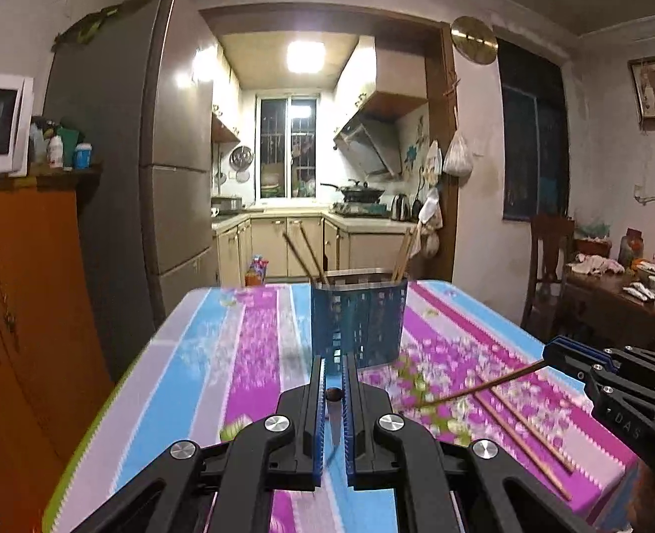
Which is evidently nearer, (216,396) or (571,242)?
(216,396)

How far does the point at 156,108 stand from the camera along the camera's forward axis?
2.508ft

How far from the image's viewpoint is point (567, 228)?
167.1 centimetres

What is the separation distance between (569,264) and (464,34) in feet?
4.867

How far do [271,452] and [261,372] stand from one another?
0.405 meters

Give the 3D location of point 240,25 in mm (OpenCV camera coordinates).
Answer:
(-529, -1464, 1383)

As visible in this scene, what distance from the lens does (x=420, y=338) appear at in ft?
1.846

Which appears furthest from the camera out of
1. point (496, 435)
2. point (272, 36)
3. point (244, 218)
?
point (244, 218)

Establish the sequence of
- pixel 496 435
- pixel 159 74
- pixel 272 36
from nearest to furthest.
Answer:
pixel 496 435
pixel 159 74
pixel 272 36

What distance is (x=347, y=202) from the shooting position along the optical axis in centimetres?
251.7

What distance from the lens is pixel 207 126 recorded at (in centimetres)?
123.7

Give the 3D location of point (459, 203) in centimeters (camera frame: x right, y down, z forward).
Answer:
(75.0, -36.8, 161.5)

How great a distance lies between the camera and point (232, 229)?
2.264 meters

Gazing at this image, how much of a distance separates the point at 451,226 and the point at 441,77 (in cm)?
92.6

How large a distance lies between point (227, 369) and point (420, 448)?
0.441 metres

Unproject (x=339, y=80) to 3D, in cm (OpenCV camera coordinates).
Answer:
(12.8, -201.6, 289.8)

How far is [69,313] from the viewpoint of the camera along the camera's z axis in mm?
671

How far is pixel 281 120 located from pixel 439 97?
8.046ft

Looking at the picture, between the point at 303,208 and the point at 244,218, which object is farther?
the point at 303,208

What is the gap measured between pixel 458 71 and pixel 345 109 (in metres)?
1.368

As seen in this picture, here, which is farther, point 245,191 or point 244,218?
point 245,191

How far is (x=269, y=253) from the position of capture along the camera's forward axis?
334.5 cm

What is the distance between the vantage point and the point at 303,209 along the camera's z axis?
135.95 inches
